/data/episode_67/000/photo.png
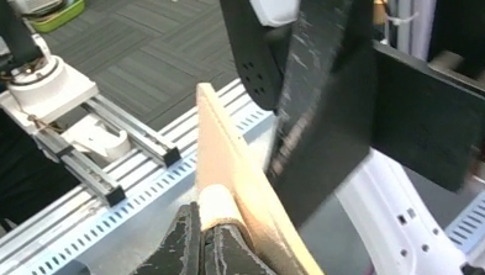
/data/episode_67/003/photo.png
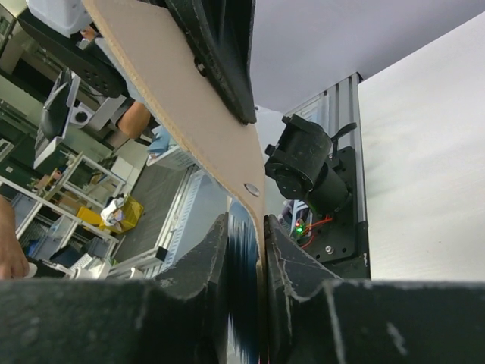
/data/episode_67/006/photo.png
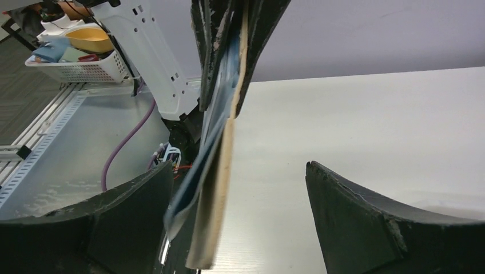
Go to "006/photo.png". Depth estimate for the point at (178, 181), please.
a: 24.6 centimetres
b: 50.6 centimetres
b
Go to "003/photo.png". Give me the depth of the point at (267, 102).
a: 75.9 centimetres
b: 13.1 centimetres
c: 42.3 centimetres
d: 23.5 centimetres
a
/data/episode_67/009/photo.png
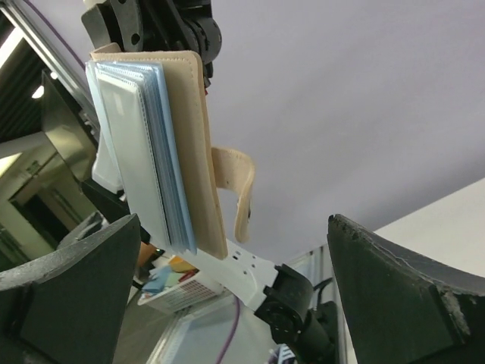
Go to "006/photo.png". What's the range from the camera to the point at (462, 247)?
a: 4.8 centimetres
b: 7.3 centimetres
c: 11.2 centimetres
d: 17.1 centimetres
a
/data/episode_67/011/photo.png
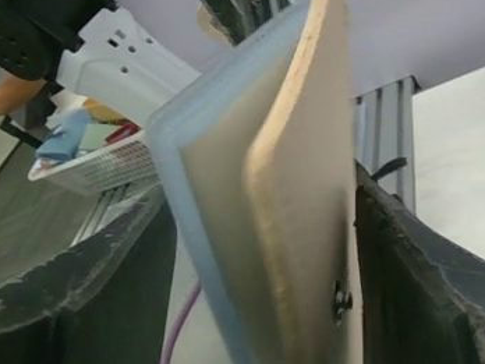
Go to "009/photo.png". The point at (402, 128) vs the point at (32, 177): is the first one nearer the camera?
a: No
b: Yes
b
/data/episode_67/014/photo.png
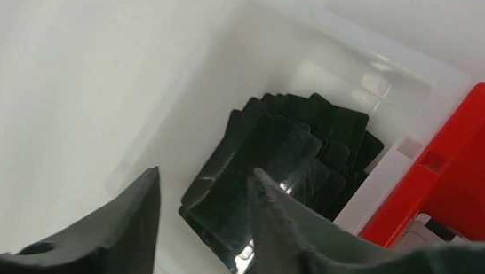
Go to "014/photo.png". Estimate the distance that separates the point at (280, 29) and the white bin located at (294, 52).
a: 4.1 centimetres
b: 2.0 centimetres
a
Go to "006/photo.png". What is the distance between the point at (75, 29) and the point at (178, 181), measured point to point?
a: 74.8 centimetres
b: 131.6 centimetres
a
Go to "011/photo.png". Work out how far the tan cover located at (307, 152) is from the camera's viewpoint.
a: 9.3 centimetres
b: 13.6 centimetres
a
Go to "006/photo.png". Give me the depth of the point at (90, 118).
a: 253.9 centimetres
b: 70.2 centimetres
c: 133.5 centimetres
b
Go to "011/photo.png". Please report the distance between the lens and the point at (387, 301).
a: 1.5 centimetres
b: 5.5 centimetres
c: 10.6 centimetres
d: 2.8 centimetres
c
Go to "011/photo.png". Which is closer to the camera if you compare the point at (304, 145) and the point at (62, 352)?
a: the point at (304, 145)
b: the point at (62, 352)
b
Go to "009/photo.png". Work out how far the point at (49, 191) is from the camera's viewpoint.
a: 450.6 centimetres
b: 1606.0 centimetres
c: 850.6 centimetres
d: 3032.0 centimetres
a
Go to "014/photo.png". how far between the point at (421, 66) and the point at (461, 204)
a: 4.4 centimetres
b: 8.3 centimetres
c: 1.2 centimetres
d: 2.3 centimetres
b
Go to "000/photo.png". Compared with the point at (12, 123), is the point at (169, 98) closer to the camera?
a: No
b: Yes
a
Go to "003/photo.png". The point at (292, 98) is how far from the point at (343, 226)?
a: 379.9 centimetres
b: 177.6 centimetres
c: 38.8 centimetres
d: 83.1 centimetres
c
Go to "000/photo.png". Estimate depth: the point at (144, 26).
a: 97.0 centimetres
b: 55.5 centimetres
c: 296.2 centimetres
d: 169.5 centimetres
c
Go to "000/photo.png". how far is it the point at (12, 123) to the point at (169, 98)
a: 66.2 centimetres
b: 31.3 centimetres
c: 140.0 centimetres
c
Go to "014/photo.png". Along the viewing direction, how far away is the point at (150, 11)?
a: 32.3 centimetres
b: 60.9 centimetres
a
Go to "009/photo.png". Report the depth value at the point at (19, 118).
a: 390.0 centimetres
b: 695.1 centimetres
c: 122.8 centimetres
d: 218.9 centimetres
a
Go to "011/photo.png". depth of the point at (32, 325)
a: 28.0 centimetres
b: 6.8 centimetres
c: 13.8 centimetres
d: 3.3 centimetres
b
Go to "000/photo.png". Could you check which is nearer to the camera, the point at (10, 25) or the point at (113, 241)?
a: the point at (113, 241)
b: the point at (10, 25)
a
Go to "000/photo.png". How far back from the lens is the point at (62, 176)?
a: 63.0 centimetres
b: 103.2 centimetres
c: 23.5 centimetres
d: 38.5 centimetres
b
